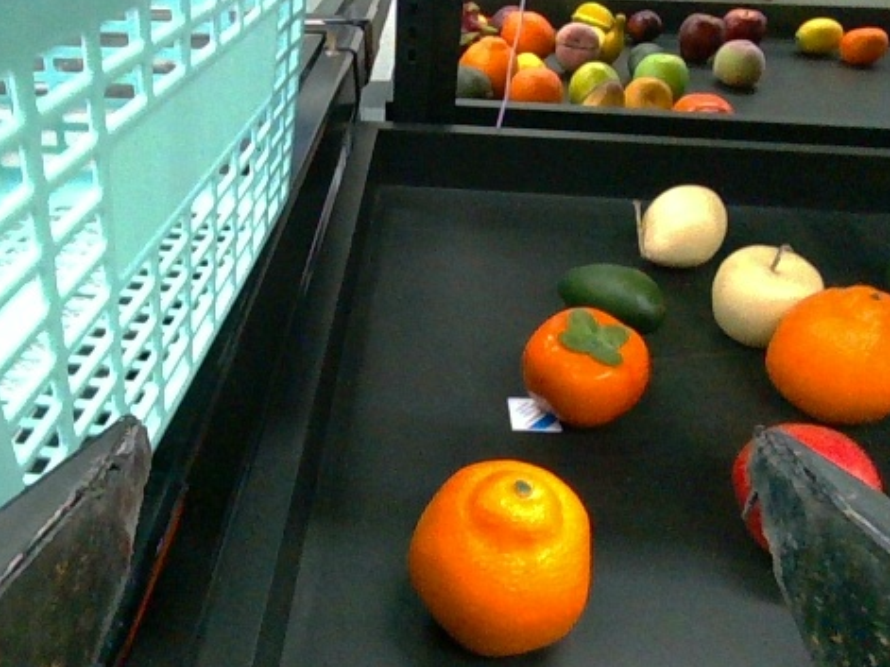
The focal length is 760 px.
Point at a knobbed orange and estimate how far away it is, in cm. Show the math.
Position in the image: (499, 554)
Edges: (500, 460), (500, 656)
Size in the image = 656 - 460 = 196 px
Actual size: about 9.6 cm
Depth = focal length * actual size / size in the image = 760 * 9.6 / 196 = 37.2 cm
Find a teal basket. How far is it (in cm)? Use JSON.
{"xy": [25, 150], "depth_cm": 16.9}
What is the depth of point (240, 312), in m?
0.411
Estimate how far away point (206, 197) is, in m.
0.308
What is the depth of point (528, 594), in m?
0.362
